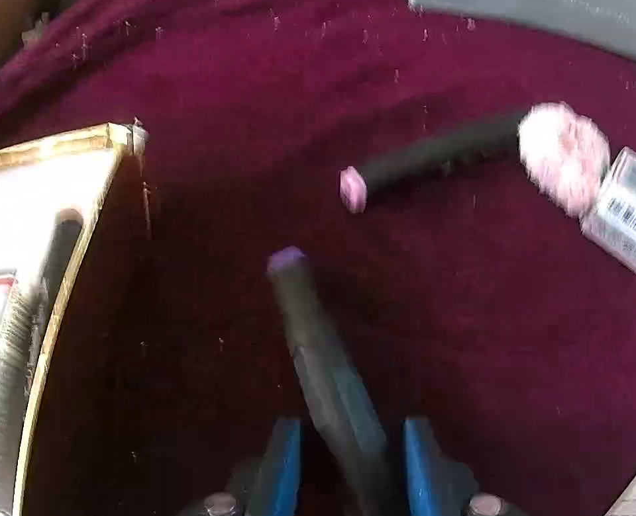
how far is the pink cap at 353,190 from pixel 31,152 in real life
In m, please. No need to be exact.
0.16m.
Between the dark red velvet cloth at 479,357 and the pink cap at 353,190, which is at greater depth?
The pink cap.
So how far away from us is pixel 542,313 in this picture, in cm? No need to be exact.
14cm.
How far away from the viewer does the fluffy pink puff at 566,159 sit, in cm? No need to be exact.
16cm.
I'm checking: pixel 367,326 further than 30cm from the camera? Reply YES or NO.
NO.
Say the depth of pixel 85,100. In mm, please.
248mm.
